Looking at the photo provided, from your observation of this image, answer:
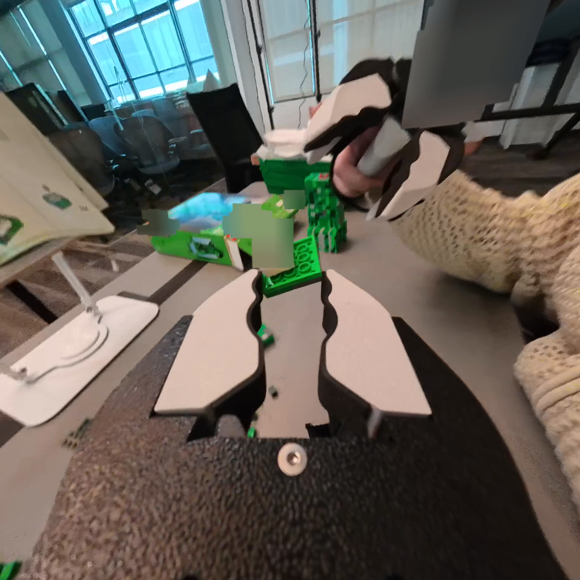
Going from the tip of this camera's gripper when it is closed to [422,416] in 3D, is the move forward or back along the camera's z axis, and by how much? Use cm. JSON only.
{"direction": "back", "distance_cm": 8.2}

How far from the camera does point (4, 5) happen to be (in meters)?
3.746

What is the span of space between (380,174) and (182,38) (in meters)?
5.453

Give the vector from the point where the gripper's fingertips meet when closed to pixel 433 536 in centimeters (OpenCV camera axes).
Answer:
(2.4, 5.0, -10.4)

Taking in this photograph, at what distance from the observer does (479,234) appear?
0.267 metres

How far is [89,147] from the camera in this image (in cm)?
258.6

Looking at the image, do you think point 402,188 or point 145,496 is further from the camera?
point 402,188

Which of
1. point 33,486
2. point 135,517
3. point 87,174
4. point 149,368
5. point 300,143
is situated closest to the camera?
point 135,517

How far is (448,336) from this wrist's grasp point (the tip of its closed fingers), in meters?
0.289

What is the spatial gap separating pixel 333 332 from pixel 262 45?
488.9 cm

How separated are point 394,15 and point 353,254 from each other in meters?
4.071

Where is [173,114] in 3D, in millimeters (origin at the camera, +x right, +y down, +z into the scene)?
(-1590, -2396, 3331)

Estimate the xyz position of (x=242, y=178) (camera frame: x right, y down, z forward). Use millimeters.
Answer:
(-266, -617, 1353)

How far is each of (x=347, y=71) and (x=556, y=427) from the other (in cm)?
445.6

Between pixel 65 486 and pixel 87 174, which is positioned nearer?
pixel 65 486

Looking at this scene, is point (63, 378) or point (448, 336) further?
point (63, 378)

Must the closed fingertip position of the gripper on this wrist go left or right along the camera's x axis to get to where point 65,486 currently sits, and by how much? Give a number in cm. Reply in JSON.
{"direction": "left", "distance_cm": 4.5}

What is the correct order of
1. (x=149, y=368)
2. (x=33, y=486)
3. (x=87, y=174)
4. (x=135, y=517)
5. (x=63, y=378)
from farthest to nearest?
(x=87, y=174) → (x=63, y=378) → (x=33, y=486) → (x=149, y=368) → (x=135, y=517)

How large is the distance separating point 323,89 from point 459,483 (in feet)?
15.144

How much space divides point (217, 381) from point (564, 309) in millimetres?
322

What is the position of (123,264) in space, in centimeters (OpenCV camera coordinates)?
(-142.3, -22.1, 208.3)

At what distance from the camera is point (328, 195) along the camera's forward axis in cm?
45.5

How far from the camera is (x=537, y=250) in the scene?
0.256 m

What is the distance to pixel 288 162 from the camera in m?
0.667

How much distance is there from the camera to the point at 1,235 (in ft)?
0.896

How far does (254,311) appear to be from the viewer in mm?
100

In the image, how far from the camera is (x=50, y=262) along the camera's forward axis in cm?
233.9
